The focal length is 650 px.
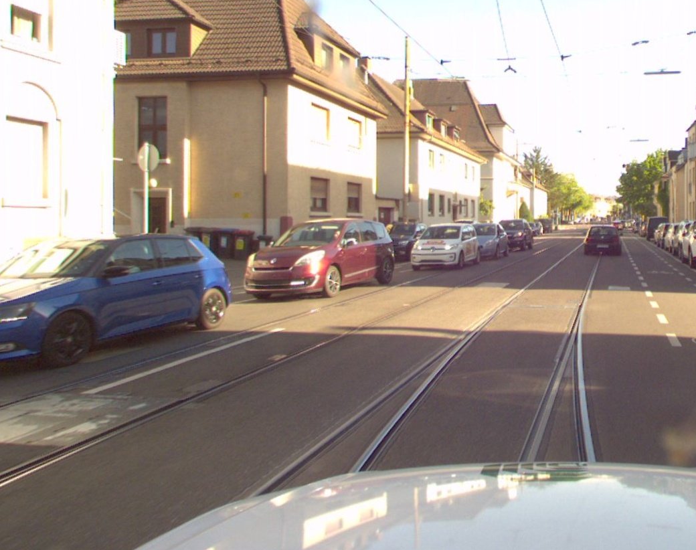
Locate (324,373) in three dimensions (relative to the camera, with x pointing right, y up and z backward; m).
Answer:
(-0.16, -0.95, -6.86)

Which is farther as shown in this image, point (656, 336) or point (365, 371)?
point (656, 336)

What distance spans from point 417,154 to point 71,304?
3356cm

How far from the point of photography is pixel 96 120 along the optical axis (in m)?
16.9

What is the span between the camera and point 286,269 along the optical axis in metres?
13.7

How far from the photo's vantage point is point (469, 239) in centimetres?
2147

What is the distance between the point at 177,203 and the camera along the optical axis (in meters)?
26.6

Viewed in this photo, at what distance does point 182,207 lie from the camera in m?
26.6

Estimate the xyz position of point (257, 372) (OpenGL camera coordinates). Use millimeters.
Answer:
(-805, -952, -7150)

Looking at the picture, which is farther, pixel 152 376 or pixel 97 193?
pixel 97 193

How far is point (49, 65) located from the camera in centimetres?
1565

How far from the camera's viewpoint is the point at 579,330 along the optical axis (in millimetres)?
9012

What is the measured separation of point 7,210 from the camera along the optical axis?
15.1m

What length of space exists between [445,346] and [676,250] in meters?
23.5

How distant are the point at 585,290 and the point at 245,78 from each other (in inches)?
640

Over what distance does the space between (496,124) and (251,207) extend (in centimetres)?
4719

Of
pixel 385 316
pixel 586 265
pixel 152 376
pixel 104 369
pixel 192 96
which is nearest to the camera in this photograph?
pixel 152 376

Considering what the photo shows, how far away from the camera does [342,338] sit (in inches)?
346

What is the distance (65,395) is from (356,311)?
5291mm

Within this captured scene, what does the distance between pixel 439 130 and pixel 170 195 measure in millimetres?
26144

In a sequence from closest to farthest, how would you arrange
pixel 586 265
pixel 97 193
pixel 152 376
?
pixel 152 376 < pixel 97 193 < pixel 586 265

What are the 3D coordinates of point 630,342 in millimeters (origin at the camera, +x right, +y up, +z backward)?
(3515, -880, -7614)

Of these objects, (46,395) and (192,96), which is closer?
(46,395)
